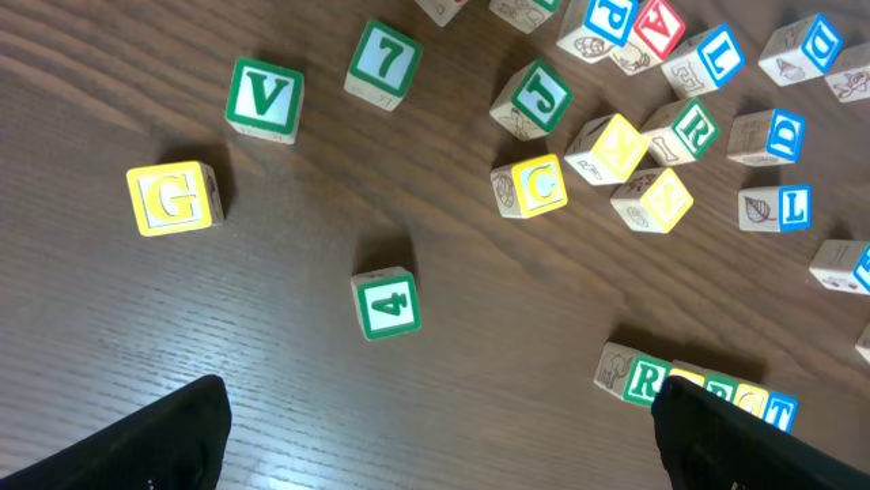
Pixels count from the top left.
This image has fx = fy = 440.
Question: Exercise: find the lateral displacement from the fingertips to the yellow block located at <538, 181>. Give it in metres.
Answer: 0.057 metres right

